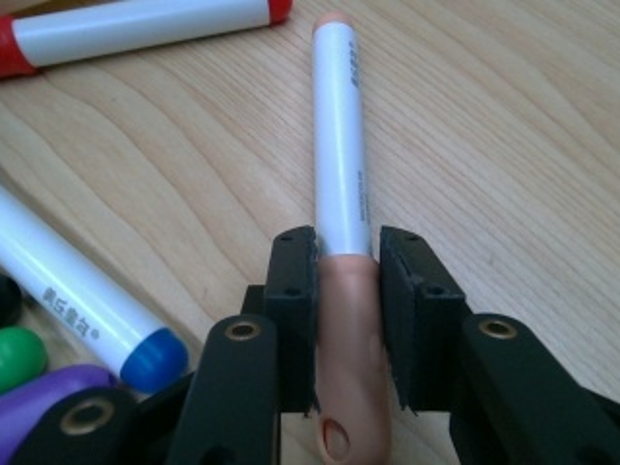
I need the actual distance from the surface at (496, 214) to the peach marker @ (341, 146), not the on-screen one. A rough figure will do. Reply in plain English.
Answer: The surface at (496, 214) and the peach marker @ (341, 146) are 55mm apart.
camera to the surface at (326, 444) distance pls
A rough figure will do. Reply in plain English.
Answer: The z-distance from the camera to the surface at (326, 444) is 79mm.
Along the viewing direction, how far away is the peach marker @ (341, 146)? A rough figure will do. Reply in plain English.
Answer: Looking through the camera, the peach marker @ (341, 146) is about 100mm away.
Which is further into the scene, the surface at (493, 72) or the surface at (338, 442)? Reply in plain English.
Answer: Measured from the camera, the farther of the surface at (493, 72) and the surface at (338, 442) is the surface at (493, 72).
